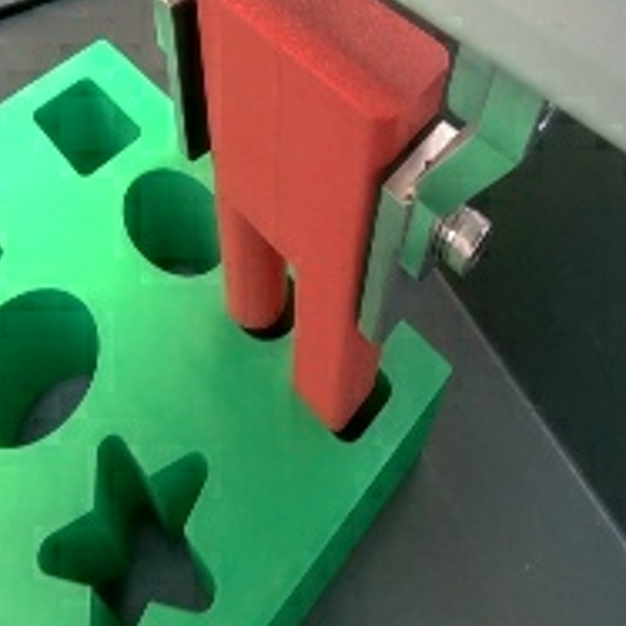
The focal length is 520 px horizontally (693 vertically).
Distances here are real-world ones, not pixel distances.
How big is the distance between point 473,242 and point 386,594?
5.18 inches

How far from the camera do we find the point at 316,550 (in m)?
0.161

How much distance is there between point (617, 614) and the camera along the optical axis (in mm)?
205

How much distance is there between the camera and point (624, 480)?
0.215 meters

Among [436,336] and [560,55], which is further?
[436,336]

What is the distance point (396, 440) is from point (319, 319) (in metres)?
0.049

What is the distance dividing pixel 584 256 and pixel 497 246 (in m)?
0.040

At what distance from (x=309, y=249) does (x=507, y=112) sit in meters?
0.060

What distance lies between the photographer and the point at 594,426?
22.2 cm

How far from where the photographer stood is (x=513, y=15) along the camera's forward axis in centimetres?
7.1

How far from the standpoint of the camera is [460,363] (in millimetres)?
252

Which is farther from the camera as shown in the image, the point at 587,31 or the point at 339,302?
the point at 339,302

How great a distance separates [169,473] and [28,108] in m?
0.171

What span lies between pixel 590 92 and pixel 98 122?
26.4 centimetres

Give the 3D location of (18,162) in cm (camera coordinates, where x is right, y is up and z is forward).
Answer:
(-13.8, 5.3, 23.3)

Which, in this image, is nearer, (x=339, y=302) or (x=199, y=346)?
(x=339, y=302)

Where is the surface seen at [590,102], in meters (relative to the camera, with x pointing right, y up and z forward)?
(0.035, 0.020, 0.070)

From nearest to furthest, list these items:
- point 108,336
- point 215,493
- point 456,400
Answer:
point 215,493 < point 108,336 < point 456,400

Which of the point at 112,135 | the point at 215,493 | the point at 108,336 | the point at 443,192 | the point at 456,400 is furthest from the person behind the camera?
the point at 112,135

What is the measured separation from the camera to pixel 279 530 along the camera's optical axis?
0.535 feet

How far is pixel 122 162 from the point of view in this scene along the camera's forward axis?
23.5cm

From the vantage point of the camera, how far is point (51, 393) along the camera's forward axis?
0.230 meters

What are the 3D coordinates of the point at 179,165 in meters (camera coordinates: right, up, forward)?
(-0.061, 0.051, 0.234)
